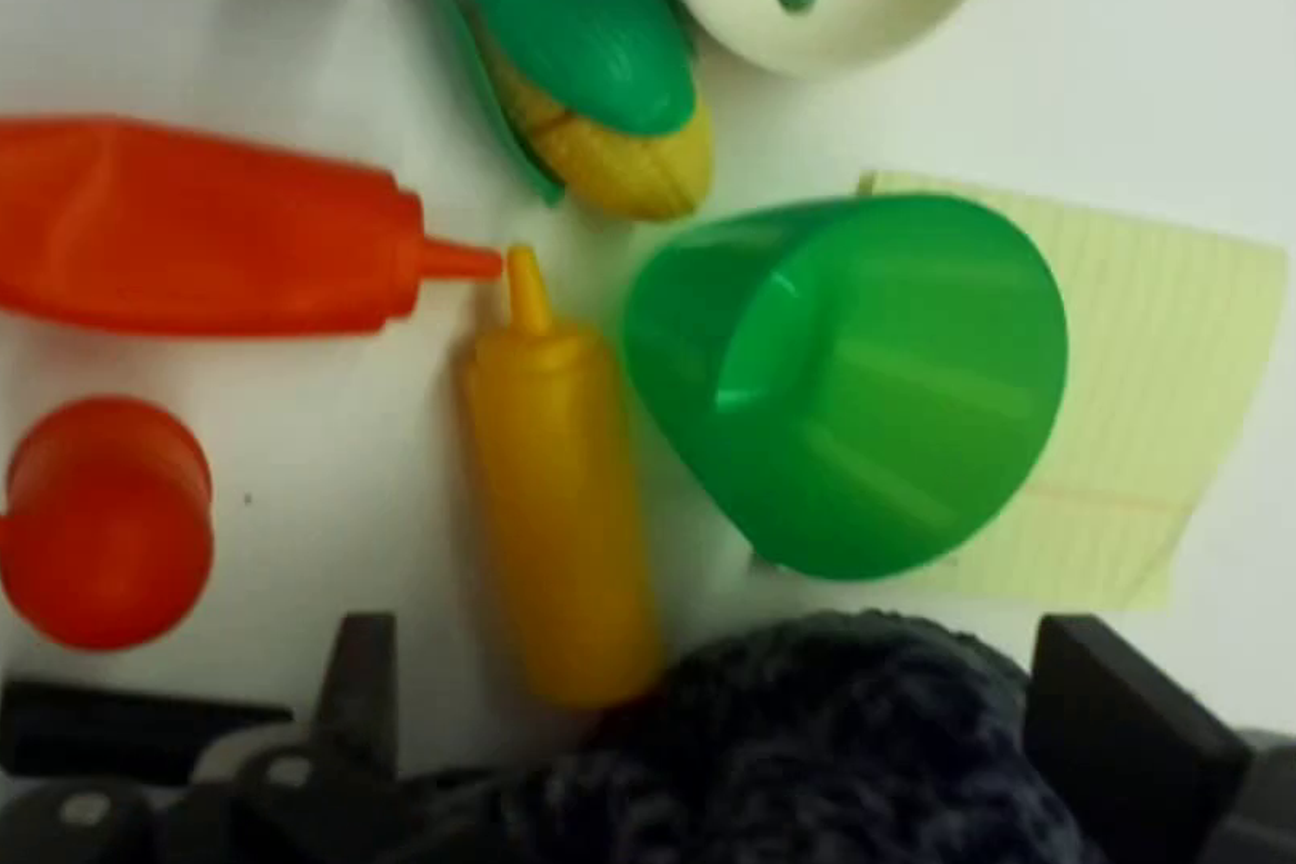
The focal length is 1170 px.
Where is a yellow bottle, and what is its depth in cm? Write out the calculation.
Position in the image: (557, 484)
Endpoints: (518, 247), (594, 708)
Span in pixels = √((594 - 518)² + (708 - 247)²) = 467 px
Real span ≈ 11.3 cm
Depth = focal length × real span / span in pixels = 1170 × 11.3 / 467 = 28.3 cm
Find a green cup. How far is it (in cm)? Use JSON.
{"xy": [840, 324], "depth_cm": 25.6}
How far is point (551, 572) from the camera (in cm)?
27.9
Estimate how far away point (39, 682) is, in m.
0.279
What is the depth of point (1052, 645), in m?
0.153
